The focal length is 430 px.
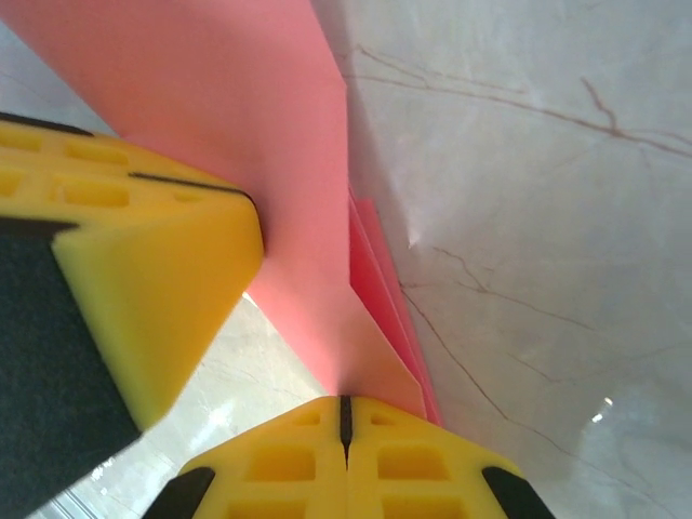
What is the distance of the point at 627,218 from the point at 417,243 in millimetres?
30

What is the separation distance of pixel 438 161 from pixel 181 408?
0.365ft

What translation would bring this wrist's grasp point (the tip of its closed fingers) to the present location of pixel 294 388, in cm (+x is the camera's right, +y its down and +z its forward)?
(-1.3, -0.4, 1.0)

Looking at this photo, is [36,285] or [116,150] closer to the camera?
[36,285]

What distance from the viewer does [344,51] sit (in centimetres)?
6.6

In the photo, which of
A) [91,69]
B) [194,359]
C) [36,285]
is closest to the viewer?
[36,285]

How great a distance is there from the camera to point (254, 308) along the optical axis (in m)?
0.10

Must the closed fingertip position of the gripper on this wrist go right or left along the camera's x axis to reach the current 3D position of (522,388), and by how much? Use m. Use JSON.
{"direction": "right", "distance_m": 0.030}

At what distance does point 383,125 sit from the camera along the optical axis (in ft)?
0.22

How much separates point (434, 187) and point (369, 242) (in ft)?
0.05

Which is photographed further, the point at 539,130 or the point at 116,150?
the point at 116,150

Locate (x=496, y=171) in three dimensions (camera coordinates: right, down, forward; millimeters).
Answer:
(23, -13, 62)

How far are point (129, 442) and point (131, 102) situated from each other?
6.7 cm

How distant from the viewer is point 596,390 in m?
0.07

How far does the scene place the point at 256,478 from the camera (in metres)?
0.07

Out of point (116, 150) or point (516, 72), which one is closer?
point (516, 72)

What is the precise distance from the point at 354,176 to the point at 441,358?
3.7cm

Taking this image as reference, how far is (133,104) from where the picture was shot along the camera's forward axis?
0.09 meters

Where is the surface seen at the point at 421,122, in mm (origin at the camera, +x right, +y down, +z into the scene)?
(12, -21, 65)

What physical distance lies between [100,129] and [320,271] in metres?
0.07

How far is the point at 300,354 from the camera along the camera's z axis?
0.315 ft

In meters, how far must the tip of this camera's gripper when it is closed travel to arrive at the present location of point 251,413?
0.04

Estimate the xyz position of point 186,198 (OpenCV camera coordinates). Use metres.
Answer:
(-0.026, -0.011, 0.071)

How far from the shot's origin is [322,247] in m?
0.08

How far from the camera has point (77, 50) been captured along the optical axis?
0.298 feet

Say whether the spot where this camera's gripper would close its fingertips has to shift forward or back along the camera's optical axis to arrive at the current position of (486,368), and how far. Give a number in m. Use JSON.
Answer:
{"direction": "back", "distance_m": 0.017}

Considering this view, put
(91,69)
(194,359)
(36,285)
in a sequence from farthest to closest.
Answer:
(91,69)
(194,359)
(36,285)
